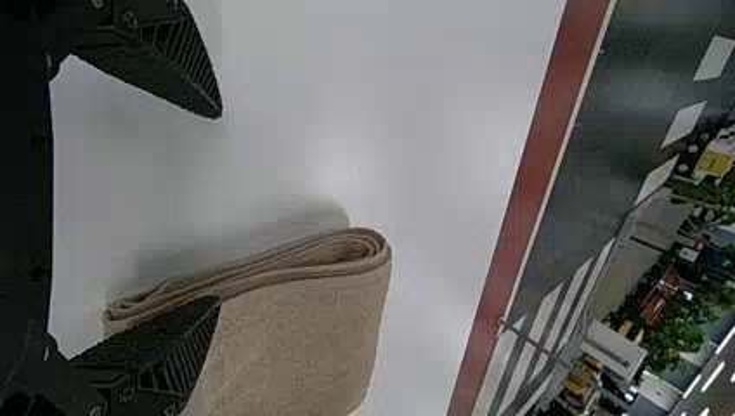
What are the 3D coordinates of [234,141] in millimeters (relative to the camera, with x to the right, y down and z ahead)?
(-80, -39, 227)

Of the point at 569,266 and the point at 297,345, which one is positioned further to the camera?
the point at 569,266

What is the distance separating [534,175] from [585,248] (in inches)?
98.13

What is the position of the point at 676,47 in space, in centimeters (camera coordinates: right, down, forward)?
(318.6, -163.7, 383.0)

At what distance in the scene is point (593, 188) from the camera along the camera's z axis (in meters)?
3.769

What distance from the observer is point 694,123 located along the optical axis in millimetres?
6389

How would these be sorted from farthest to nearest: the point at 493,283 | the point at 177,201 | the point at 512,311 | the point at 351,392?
1. the point at 512,311
2. the point at 493,283
3. the point at 351,392
4. the point at 177,201

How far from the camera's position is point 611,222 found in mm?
4935

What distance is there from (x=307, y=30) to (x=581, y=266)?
17.455ft

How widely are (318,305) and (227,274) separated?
0.075 meters

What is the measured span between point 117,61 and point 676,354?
409.78 inches

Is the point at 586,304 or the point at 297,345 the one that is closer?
the point at 297,345

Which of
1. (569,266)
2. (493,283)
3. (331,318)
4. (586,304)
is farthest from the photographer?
(586,304)

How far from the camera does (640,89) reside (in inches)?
139.49

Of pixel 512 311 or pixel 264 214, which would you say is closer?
pixel 264 214

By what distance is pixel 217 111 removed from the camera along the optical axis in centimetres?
18.2

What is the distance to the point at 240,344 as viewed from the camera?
0.266 m

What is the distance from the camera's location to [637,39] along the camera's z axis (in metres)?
2.965

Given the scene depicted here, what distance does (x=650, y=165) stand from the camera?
5281mm

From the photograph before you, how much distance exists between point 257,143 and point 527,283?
144.73 inches

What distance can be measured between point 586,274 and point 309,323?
19.040ft

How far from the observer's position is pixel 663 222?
7273 millimetres

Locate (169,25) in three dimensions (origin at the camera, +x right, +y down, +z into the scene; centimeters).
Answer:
(-7.2, -6.6, 13.5)
